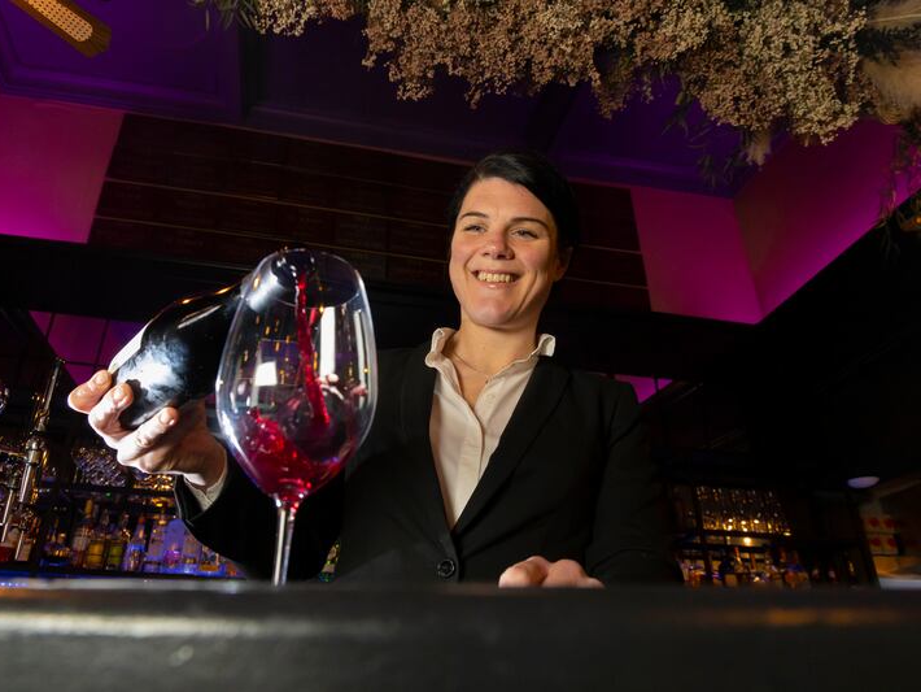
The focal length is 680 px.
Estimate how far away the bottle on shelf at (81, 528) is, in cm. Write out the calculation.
Edge pixels: (87, 498), (78, 567)
Real span ≈ 33.3 cm
Apparent span = √((87 − 78)² + (567 − 498)²) = 70 px
Distance = focal length × real span / apparent span = 680 × 33.3 / 70 = 323.5 cm
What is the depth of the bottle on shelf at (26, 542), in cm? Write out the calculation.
Edge pixels: (34, 517), (19, 561)
Real span ≈ 21.2 cm
Apparent span = √((34 − 19)² + (561 − 517)²) = 46 px
Distance = focal length × real span / apparent span = 680 × 21.2 / 46 = 313.4 cm
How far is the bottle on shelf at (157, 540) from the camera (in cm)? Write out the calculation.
Edge pixels: (157, 514), (151, 572)
Real span ≈ 28.8 cm
Apparent span = √((157 − 151)² + (572 − 514)²) = 58 px
Distance = focal length × real span / apparent span = 680 × 28.8 / 58 = 337.7 cm
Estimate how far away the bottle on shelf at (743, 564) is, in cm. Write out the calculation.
Edge pixels: (738, 547), (745, 586)
Real span ≈ 22.1 cm
Apparent span = √((745 − 738)² + (586 − 547)²) = 40 px
Distance = focal length × real span / apparent span = 680 × 22.1 / 40 = 375.7 cm
